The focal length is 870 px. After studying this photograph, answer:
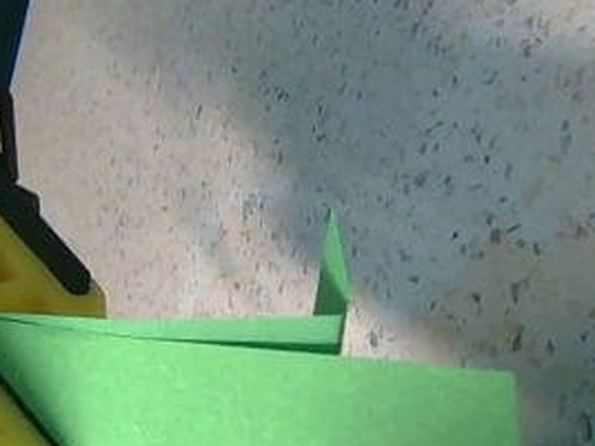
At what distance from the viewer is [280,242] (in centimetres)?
23.4

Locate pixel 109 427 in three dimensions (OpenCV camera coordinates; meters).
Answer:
(-0.025, 0.027, 0.116)

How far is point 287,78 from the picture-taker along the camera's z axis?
0.824 feet

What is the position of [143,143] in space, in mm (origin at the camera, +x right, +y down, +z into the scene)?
(-60, -31, 359)

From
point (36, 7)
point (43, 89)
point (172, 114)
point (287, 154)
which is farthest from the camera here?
point (36, 7)

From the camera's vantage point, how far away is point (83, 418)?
11.9 centimetres

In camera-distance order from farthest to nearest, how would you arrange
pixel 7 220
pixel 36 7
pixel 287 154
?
1. pixel 36 7
2. pixel 287 154
3. pixel 7 220

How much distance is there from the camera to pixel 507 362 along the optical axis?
147mm

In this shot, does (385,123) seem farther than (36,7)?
No

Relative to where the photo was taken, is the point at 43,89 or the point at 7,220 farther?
the point at 43,89

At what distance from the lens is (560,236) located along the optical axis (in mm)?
143

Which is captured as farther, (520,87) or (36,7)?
(36,7)

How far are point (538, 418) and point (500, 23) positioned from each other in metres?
0.077

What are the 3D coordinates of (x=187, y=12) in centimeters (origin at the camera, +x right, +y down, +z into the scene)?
(-4.0, -7.7, 34.1)

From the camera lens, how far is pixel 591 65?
0.145 m

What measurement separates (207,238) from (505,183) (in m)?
0.138

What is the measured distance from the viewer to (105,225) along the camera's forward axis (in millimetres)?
383

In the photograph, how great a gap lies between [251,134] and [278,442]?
0.173 metres

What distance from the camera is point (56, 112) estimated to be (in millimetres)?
516

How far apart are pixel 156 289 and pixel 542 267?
19.1cm

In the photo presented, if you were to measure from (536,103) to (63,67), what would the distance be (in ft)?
1.335

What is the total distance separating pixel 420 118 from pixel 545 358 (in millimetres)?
67

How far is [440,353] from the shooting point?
16.4cm
